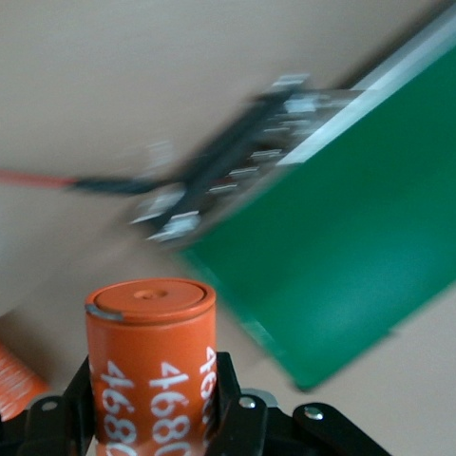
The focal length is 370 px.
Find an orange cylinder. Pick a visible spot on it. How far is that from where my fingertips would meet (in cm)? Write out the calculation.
Where the fingertips would meet: at (159, 371), depth ≈ 16.4 cm
Orange cylinder: at (151, 327), depth ≈ 10.9 cm
Ahead = object depth - fingertip depth = 10.9 - 16.4 = -5.5 cm
Right of the fingertips ≈ 0.1 cm
Down from the fingertips ≈ -3.4 cm
Straight-line distance = √(ahead² + right² + down²) = √((-5.5)² + 0.1² + (-3.4)²) = 6.5 cm
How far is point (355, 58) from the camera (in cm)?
24.6
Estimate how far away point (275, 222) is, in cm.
20.4
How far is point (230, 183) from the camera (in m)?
0.20
